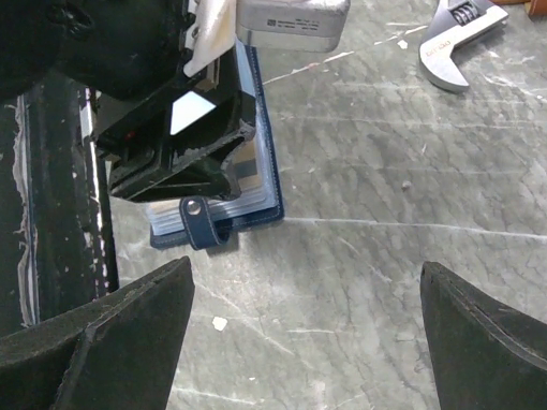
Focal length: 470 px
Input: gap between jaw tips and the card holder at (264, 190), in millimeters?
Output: 186
